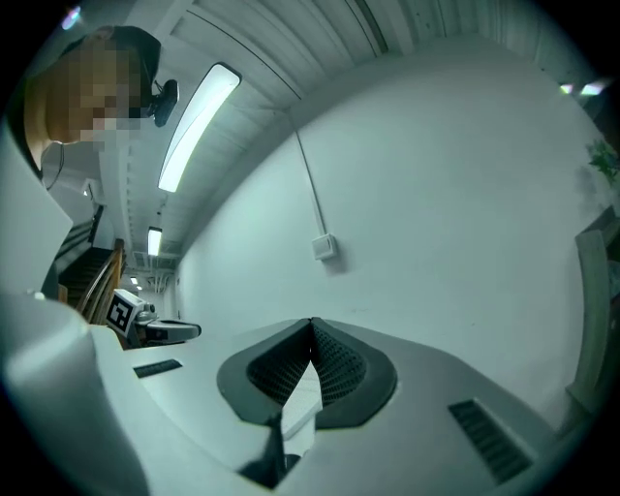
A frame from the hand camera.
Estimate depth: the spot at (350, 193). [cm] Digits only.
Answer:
56.7
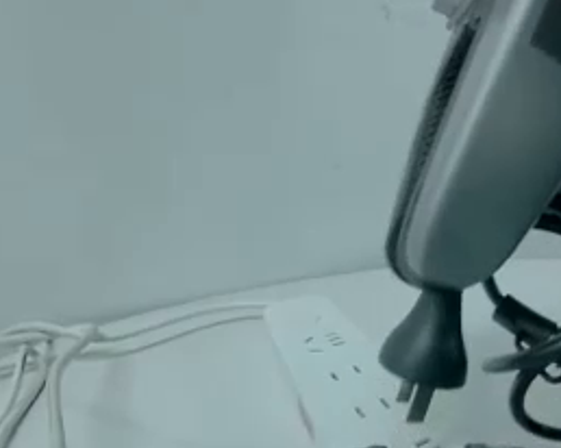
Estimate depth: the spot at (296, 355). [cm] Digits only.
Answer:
17.8
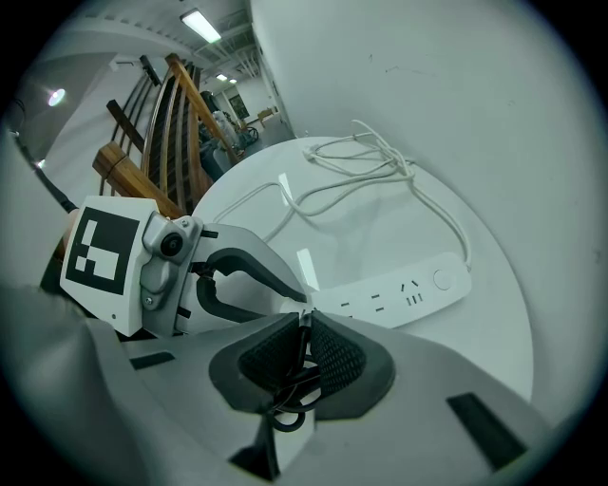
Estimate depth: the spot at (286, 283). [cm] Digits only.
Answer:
12.1
